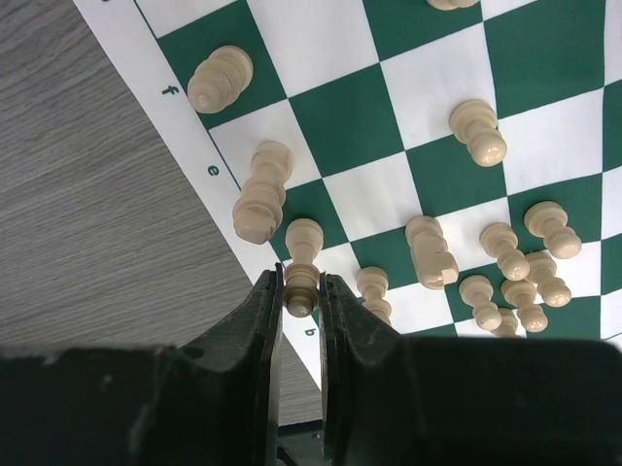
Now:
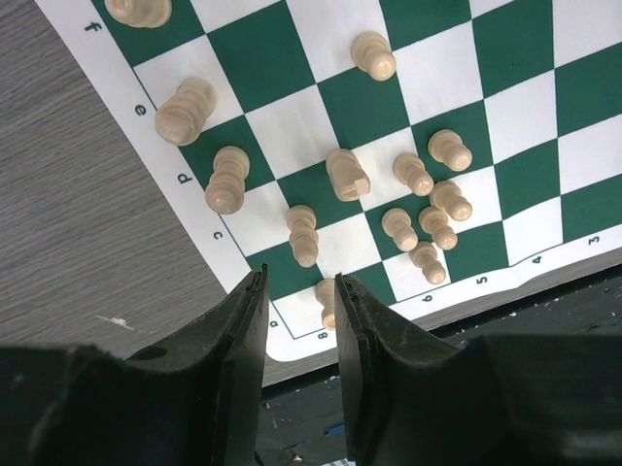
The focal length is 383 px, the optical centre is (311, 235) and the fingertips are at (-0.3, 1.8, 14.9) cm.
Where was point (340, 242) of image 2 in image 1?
[411, 302]
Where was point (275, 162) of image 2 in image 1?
[350, 225]
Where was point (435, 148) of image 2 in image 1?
[535, 223]
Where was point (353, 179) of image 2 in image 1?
[439, 267]
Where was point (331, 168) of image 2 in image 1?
[413, 240]
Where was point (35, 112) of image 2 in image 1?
[110, 168]
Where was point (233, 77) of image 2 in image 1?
[313, 141]
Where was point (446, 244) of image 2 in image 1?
[533, 326]
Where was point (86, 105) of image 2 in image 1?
[159, 163]
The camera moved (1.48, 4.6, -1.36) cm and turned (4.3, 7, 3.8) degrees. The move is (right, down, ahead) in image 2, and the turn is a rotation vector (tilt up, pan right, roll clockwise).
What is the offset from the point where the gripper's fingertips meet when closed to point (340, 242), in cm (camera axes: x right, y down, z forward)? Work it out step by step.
In image 1: (411, 302)
Lens distortion: small
With the camera's turn undone = (411, 302) rotated by (-4.3, -7, -3.8) degrees = (369, 325)
Disparity in y = 325 - 242 = 83 px
Pixels from centre = 325 - 235 = 90 px
Depth = (focal length · move down - pixels from centre · move ahead) / disparity = (383 · 4.6 - 90 · (-1.36)) / 83 = (1761.8 - (-122.4)) / 83 = 1884.2 / 83 = 22.7 cm
Right of the camera = (x - centre x) · depth / focal length = (340 - 311) · 22.7 / 383 = 1.7 cm
Down from the camera = (y - centre y) · depth / focal length = (242 - 235) · 22.7 / 383 = 0.4 cm
Offset = (right, down, depth) - fingertips = (1.7, 0.4, 22.7) - (-0.3, 1.8, 14.9) = (2.0, -1.4, 7.8) cm
Would the fingertips close on that exact spot? no
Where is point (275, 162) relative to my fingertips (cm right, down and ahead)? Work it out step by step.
In image 1: (350, 225)
Lens distortion: small
With the camera's turn undone = (350, 225) rotated by (-4.3, -7, -3.8) degrees = (303, 253)
Disparity in y = 253 - 162 = 91 px
Pixels from centre = 253 - 235 = 18 px
Depth = (focal length · move down - pixels from centre · move ahead) / disparity = (383 · 4.6 - 18 · (-1.36)) / 91 = (1761.8 - (-24.48)) / 91 = 1786.28 / 91 = 19.6 cm
Right of the camera = (x - centre x) · depth / focal length = (275 - 311) · 19.6 / 383 = -1.8 cm
Down from the camera = (y - centre y) · depth / focal length = (162 - 235) · 19.6 / 383 = -3.7 cm
Offset = (right, down, depth) - fingertips = (-1.8, -3.7, 19.6) - (-0.3, 1.8, 14.9) = (-1.5, -5.5, 4.7) cm
Would the fingertips close on that exact spot? no
